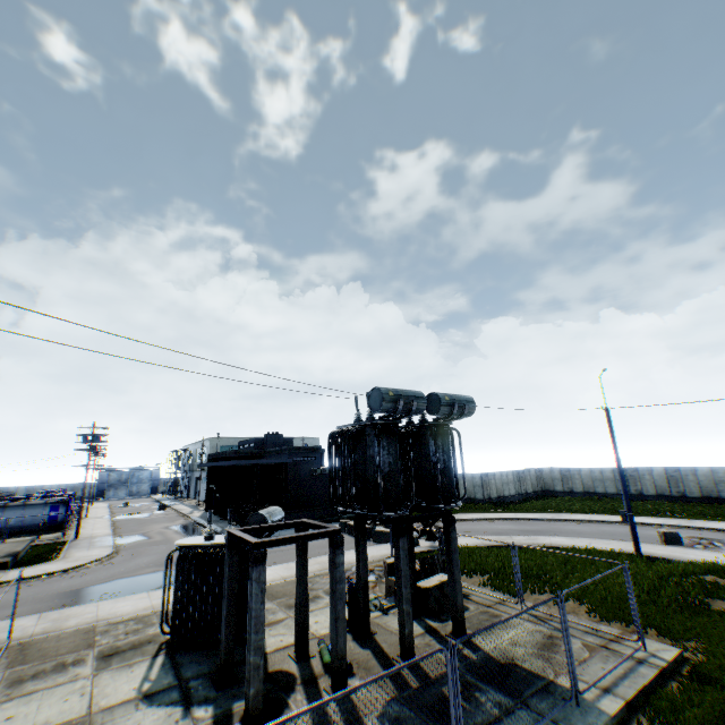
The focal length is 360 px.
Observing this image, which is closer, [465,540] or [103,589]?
[103,589]

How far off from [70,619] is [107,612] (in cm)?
116

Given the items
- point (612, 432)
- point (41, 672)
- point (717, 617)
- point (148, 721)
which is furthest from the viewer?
point (612, 432)

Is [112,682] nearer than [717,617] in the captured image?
Yes

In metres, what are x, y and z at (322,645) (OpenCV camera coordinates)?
(-1.18, 8.31, 10.66)

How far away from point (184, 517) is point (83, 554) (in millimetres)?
19357

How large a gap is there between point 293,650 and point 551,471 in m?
45.7

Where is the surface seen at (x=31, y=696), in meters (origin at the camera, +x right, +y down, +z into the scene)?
(-8.41, 8.46, 9.20)

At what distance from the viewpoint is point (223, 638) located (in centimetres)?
951

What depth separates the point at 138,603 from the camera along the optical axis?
15.3 meters

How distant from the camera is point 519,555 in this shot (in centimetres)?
1938

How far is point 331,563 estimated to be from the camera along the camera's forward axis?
9.59m

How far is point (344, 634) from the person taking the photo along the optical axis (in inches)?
361

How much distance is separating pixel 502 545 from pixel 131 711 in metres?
20.1

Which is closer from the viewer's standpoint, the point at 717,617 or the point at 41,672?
the point at 41,672

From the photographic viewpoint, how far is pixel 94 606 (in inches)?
596

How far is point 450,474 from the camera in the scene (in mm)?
12469

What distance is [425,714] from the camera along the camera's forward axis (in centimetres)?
793

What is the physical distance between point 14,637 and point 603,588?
2121cm

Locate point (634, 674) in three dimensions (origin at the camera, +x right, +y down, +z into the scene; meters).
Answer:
(6.76, 7.75, 9.00)

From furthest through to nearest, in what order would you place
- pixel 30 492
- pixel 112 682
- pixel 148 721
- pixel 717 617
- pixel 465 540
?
pixel 30 492 > pixel 465 540 > pixel 717 617 > pixel 112 682 > pixel 148 721

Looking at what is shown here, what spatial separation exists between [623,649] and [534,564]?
307 inches

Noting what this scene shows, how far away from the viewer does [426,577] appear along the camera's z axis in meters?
15.2
